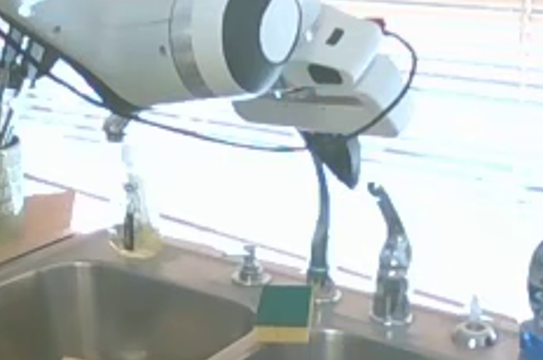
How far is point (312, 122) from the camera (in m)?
0.897
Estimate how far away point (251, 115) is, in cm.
94.3
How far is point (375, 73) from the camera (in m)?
0.813
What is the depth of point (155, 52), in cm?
72.1
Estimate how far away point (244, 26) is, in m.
0.693
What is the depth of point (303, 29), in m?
0.794
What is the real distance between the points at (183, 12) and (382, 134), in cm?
23.3
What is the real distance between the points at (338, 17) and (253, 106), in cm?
14.4
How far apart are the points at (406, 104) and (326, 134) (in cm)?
10.1
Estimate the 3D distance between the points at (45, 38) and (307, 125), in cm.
29.6
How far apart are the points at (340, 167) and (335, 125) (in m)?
0.077
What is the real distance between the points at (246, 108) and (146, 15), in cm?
22.5
